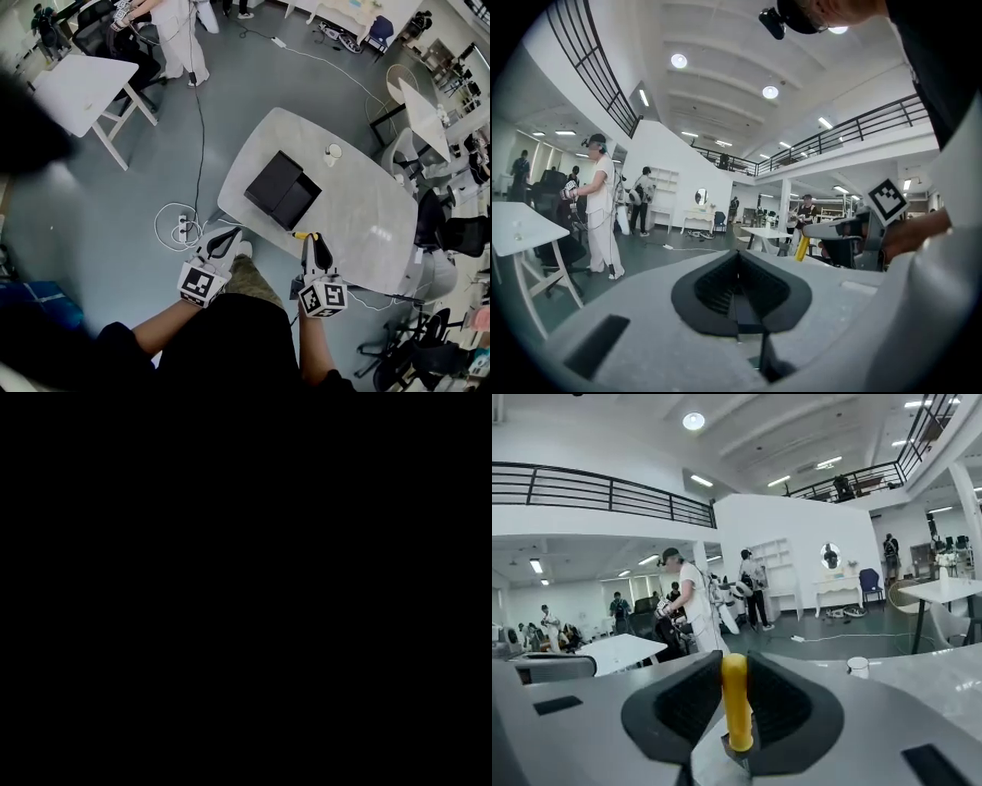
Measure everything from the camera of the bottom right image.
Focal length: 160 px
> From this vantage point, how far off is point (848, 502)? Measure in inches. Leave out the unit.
153.1
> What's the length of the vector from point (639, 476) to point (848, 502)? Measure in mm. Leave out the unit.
5684
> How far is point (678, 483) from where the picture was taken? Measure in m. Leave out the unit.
3.870
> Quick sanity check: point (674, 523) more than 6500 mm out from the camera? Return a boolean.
False
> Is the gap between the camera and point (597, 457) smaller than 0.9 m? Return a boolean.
False
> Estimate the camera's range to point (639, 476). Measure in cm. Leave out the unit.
296.6
